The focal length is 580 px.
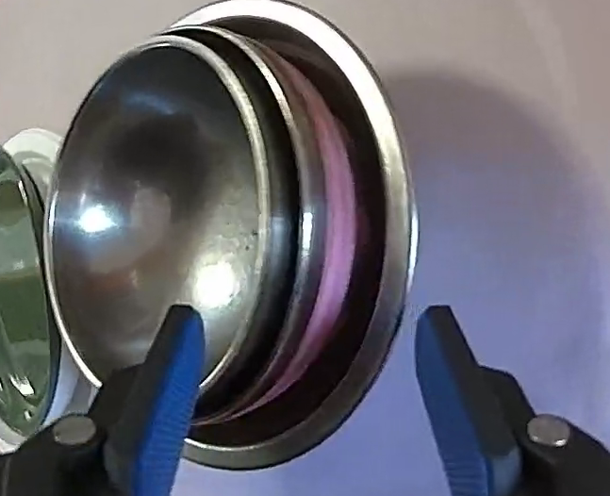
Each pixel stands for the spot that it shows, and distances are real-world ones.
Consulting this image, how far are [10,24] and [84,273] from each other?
0.338 m

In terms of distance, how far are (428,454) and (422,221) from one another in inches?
3.13

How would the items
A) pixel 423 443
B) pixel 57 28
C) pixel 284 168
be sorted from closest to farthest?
1. pixel 284 168
2. pixel 423 443
3. pixel 57 28

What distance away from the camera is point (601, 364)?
0.150 m

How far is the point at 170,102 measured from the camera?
0.516 feet

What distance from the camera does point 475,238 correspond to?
17.6 cm

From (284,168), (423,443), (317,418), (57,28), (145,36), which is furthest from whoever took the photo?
(57,28)

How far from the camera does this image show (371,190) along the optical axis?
144 millimetres

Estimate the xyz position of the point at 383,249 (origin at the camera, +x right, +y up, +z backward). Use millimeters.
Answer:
(19, -1, -143)

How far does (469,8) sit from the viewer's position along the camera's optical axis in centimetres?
17.6

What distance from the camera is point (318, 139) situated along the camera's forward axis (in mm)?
139

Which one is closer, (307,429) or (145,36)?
(307,429)

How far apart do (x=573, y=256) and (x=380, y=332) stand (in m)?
0.063

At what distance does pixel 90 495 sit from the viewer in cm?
7.1

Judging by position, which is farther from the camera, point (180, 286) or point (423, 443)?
point (423, 443)

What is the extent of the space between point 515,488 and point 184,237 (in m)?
0.117

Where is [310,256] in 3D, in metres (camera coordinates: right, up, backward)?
(0.001, -0.002, -0.136)

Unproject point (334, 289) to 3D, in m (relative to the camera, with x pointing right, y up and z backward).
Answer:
(0.007, -0.010, -0.143)

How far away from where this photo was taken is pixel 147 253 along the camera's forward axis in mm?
172

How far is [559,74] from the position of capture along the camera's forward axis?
158 mm

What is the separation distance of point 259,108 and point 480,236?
3.25 inches

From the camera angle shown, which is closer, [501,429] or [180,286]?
[501,429]

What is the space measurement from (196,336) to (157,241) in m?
0.063
